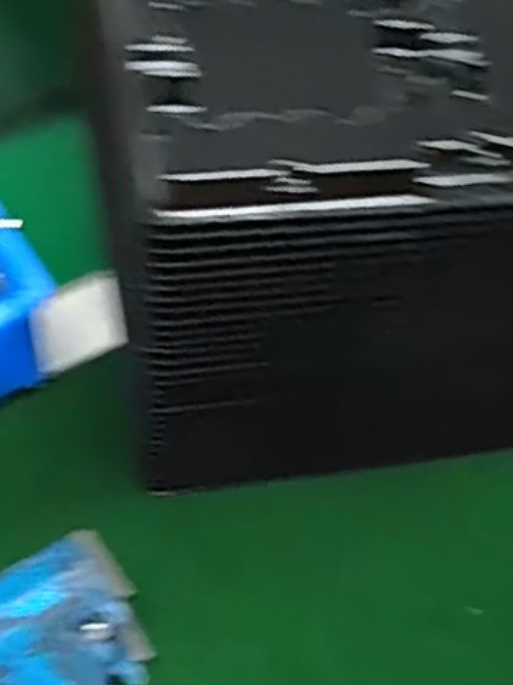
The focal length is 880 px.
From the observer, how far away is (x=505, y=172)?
0.294m

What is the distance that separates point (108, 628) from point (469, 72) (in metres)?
0.229

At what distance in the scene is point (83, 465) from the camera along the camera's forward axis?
390 millimetres

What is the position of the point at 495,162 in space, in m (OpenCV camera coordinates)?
(0.074, -0.055, 0.289)

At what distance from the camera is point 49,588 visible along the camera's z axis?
302 mm

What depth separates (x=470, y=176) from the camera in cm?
29.2

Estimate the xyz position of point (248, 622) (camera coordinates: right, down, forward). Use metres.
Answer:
(-0.003, 0.113, 0.344)

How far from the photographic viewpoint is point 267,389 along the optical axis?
1.126 ft

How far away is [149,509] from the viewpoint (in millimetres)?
376

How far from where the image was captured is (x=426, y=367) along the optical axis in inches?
14.03

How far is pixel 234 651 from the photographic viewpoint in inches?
13.25

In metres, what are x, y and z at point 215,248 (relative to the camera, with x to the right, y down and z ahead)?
(-0.013, -0.028, 0.281)

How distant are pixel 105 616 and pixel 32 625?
2.5 centimetres

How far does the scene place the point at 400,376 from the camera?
354 mm
